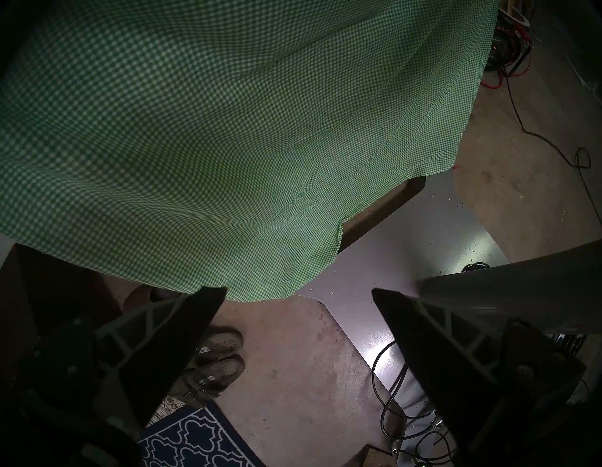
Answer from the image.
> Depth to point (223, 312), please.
0.692 m
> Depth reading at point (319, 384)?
0.636 m
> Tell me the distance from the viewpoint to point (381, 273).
0.627 m
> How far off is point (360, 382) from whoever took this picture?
0.634 m
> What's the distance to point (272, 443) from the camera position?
0.592 m
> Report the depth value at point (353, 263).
0.635 m
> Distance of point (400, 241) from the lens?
0.649 m
